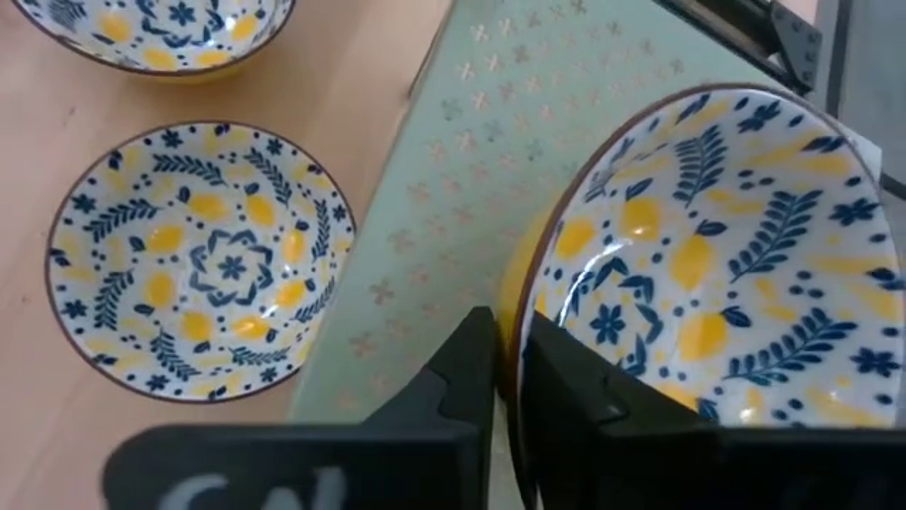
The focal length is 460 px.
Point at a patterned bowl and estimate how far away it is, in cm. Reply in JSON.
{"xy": [203, 234], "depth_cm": 23.5}
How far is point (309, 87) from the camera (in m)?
0.277
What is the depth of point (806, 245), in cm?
14.1
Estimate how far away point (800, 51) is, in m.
0.403
